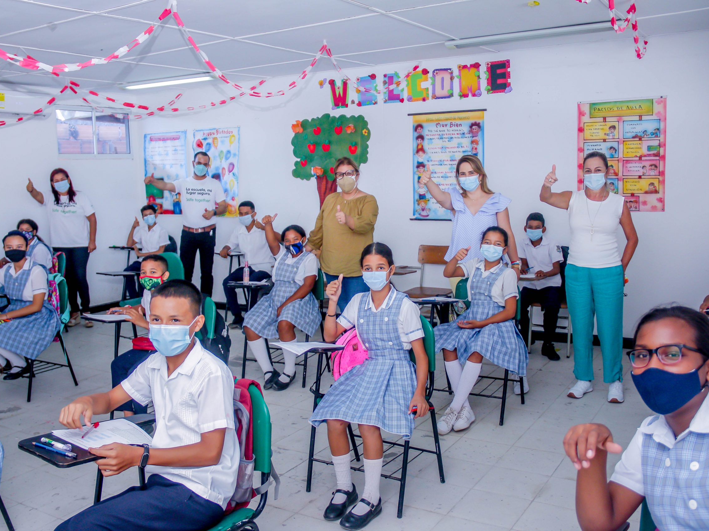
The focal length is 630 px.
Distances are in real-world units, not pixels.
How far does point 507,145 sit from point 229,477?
4.32 metres

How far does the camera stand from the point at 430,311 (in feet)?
17.7

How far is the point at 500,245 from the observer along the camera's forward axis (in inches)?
150

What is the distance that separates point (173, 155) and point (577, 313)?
16.8 ft

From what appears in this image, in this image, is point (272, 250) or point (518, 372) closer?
point (518, 372)

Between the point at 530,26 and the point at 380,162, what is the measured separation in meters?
2.05

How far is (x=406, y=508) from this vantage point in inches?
112

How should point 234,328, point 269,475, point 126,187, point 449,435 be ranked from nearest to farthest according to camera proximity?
point 269,475, point 449,435, point 234,328, point 126,187

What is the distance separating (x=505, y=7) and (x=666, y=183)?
6.82ft

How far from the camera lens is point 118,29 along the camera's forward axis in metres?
4.17

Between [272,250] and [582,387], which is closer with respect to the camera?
[582,387]

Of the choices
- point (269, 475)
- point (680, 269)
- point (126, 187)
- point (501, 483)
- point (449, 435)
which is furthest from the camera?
point (126, 187)

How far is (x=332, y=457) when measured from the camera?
2.99 meters

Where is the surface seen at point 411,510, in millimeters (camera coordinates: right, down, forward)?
(253, 1091, 2815)

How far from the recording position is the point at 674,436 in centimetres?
143

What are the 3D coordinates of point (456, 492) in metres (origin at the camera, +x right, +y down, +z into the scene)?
(0.48, 1.06, 2.97)

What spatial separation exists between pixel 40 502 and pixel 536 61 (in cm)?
475

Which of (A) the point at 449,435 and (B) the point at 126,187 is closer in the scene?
(A) the point at 449,435

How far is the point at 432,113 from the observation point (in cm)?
579

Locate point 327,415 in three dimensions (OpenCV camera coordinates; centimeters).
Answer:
(-12, 64, 271)

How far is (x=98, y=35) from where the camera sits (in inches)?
171

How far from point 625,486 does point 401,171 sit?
478cm

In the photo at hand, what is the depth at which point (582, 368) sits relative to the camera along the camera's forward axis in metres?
4.23
